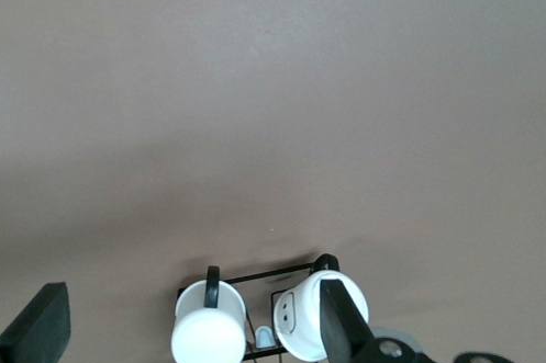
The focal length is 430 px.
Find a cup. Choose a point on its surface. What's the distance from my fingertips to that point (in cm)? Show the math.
Where the fingertips would meet: at (195, 287), depth ≈ 16.4 cm
Cup: at (210, 312), depth ≈ 50.2 cm
Ahead = object depth − fingertip depth = 50.2 − 16.4 = 33.8 cm
Right of the fingertips ≈ -0.5 cm
Down from the fingertips ≈ 15.2 cm
Distance = √(ahead² + right² + down²) = √(33.8² + (-0.5)² + 15.2²) = 37.1 cm
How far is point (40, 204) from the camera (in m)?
0.616
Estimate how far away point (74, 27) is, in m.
0.581
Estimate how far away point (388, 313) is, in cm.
65.1
